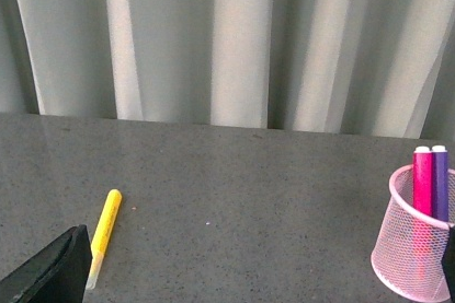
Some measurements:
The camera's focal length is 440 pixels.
| TCP approach offset of the purple pen | 10 in |
| left or right from the gripper to the purple pen | Right |
